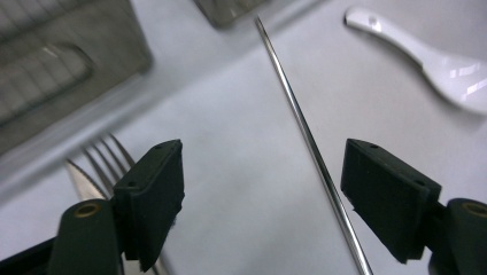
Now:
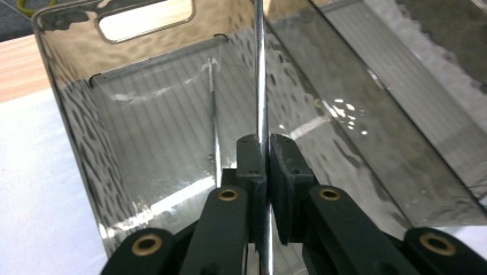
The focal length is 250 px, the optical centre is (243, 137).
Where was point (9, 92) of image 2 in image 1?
out of view
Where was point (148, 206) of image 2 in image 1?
out of view
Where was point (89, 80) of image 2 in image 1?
out of view
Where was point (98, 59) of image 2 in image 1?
out of view
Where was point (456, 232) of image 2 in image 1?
[283, 29]
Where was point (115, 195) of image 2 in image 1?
out of view
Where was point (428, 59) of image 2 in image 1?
out of view
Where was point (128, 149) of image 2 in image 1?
out of view
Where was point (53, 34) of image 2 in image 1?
out of view
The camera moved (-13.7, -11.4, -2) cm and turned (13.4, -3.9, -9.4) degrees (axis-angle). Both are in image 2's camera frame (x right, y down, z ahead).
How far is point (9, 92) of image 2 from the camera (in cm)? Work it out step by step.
Same point in image 1: out of view, so can't triangulate
Estimated depth ≈ 22.5 cm
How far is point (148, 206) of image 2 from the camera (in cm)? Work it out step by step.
Same point in image 1: out of view, so can't triangulate
Estimated depth ≈ 19.9 cm
